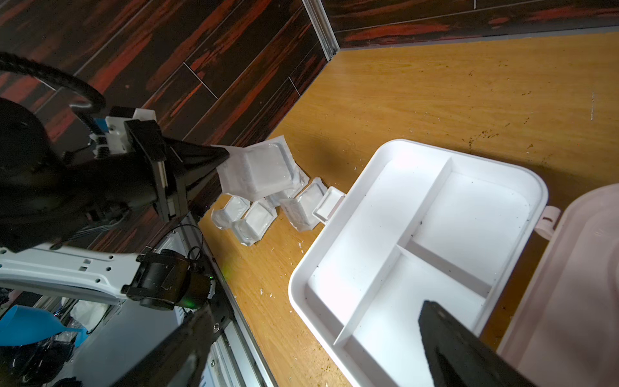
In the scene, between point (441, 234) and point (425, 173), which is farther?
point (425, 173)

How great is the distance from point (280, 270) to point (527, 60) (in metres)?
0.566

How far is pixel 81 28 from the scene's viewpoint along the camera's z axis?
44.6 centimetres

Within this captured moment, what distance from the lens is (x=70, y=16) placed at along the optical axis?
0.433 metres

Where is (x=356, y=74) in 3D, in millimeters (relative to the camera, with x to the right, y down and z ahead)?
(125, -314, 623)

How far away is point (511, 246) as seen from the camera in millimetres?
177

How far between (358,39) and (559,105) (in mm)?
558

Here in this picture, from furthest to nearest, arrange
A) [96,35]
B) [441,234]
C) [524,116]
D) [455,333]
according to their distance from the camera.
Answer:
[96,35], [524,116], [441,234], [455,333]

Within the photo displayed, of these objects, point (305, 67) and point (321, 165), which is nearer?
point (321, 165)

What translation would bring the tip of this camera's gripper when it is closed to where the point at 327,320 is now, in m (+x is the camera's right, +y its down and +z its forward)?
(0.014, 0.075, 0.132)

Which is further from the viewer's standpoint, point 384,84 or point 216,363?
point 384,84

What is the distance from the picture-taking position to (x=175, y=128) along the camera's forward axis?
609 millimetres

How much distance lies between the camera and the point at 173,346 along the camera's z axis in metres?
0.076

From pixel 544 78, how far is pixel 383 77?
30.0 centimetres

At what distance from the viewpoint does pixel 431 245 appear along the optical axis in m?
0.210

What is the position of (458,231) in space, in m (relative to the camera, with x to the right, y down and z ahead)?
(0.137, 0.034, 0.204)

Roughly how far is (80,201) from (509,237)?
367mm

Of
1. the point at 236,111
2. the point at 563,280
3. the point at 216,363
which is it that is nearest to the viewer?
the point at 563,280

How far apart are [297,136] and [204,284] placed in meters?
0.410

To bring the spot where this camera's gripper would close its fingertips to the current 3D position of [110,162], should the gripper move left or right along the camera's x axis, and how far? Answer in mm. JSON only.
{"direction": "left", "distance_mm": 187}

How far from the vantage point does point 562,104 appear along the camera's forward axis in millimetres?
315

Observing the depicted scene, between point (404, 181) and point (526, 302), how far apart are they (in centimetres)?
14.1

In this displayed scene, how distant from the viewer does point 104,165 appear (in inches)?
7.75

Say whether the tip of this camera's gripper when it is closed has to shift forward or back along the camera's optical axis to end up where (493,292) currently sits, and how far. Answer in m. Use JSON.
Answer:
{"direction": "forward", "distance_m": 0.060}

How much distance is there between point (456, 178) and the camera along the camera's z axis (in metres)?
0.225

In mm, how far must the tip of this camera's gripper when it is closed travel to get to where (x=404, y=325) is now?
134

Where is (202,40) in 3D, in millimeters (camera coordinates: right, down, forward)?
(-296, -377, 576)
